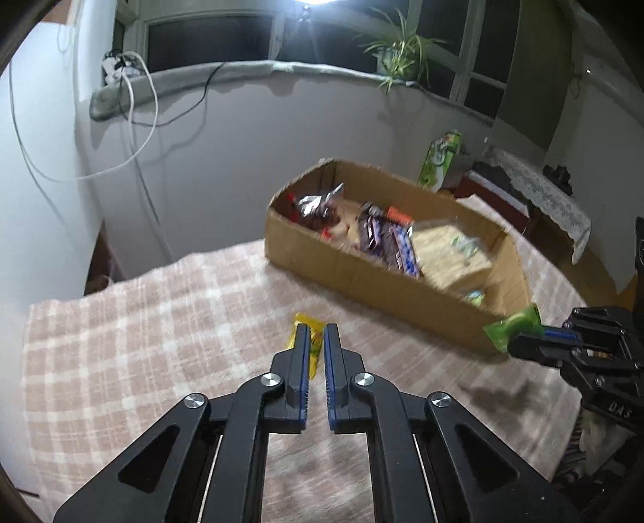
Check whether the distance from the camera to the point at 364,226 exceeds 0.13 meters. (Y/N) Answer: Y
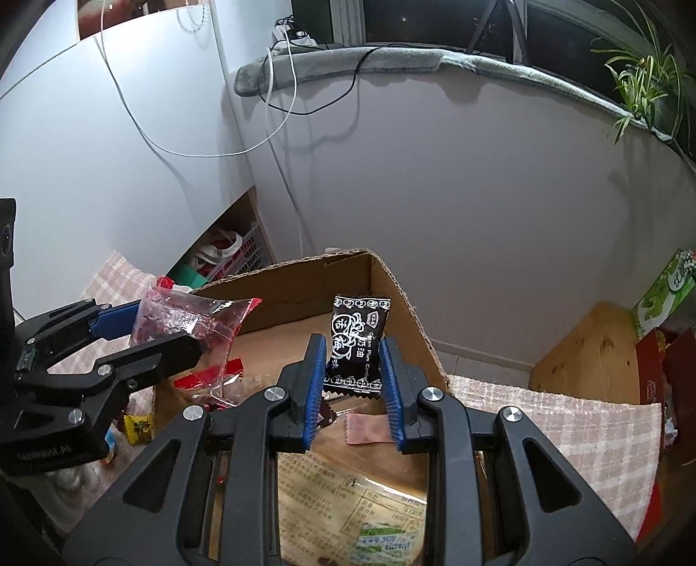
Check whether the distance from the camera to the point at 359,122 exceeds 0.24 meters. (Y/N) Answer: Y
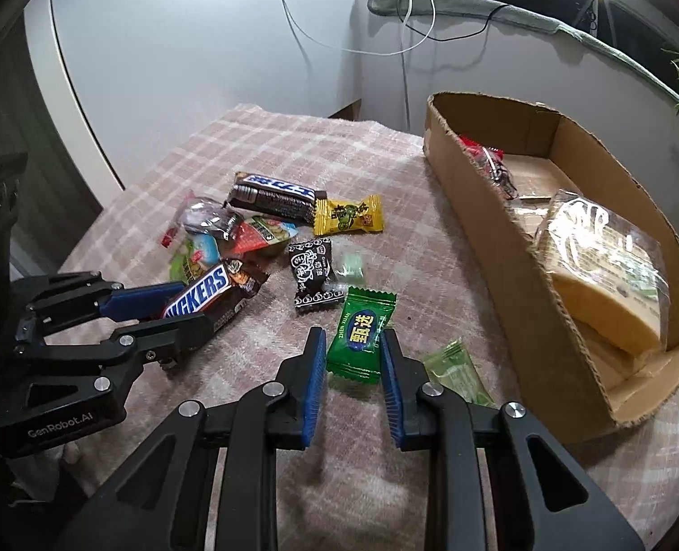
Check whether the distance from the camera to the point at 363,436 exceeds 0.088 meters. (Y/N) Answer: Y
